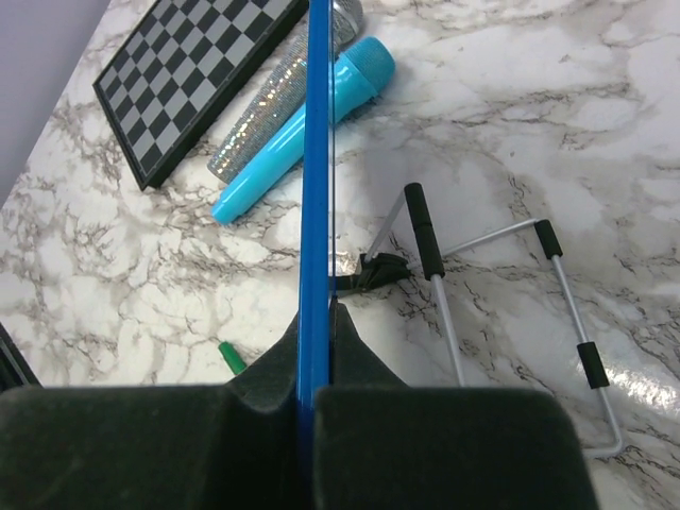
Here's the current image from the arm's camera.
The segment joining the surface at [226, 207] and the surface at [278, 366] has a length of 36.0 cm.
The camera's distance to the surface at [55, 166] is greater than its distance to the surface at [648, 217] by 47.0 cm.
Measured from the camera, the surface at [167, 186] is 53.6 cm away.
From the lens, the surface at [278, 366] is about 8.9 cm away.
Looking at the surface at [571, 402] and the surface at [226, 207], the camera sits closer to the surface at [571, 402].
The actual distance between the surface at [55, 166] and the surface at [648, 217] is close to 85.6 cm.
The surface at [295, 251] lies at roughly 39.7 cm from the camera.
